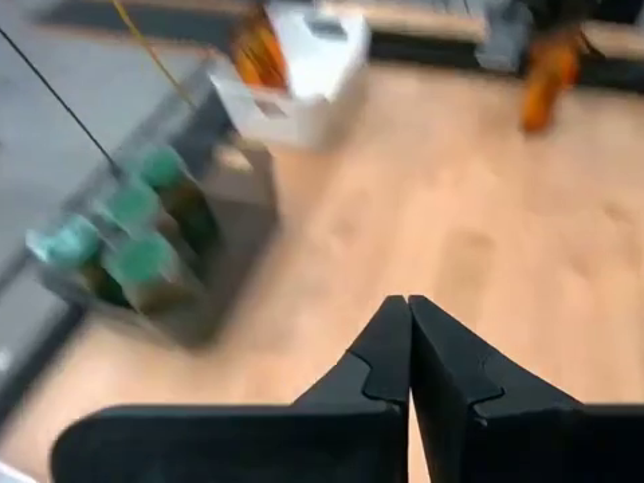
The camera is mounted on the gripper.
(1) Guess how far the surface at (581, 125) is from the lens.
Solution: 0.529 m
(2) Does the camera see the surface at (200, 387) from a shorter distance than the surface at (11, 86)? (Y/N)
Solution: Y
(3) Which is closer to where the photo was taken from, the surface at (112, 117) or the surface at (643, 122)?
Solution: the surface at (643, 122)
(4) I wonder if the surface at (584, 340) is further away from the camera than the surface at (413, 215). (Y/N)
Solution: N
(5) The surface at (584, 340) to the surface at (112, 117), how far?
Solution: 2.234 m
